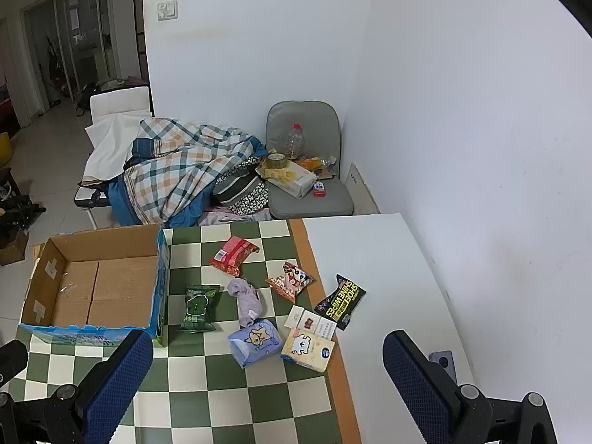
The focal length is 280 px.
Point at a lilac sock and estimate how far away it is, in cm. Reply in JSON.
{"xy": [248, 300], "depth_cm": 56.2}
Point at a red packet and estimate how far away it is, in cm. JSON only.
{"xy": [234, 253], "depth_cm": 64.4}
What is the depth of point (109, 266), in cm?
61.9
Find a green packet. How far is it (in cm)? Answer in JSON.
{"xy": [198, 308], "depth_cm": 53.9}
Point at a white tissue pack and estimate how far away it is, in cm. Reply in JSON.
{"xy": [308, 348], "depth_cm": 50.1}
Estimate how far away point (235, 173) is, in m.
1.201
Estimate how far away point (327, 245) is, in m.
0.716
